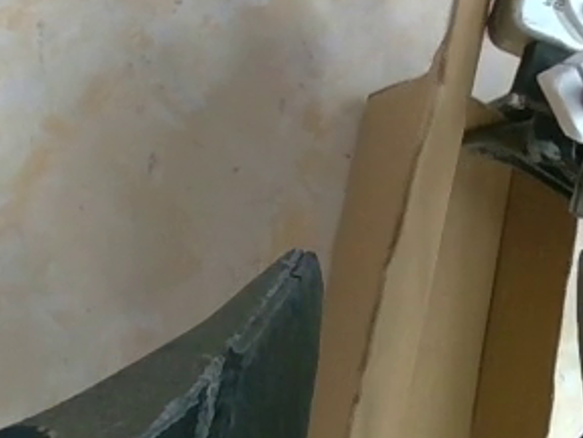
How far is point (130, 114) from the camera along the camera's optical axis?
33.8 centimetres

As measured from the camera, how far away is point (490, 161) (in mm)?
363

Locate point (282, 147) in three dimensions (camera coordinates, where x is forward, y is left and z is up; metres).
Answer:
(0.366, 0.002, 0.030)

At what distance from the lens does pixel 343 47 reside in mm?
384

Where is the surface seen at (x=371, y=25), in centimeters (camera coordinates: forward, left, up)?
(39.2, -3.7, 8.8)

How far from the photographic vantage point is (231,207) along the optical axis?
35.3 cm

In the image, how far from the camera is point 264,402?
0.343 ft

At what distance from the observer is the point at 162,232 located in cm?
34.0

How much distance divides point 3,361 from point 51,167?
0.067m

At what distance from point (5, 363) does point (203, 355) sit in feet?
0.751

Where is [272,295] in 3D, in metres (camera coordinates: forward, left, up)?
(0.122, 0.002, -0.010)

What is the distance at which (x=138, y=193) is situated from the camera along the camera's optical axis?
337 mm

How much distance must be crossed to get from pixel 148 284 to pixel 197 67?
0.281 ft

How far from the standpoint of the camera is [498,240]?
1.211 ft

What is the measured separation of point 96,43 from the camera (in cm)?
33.5
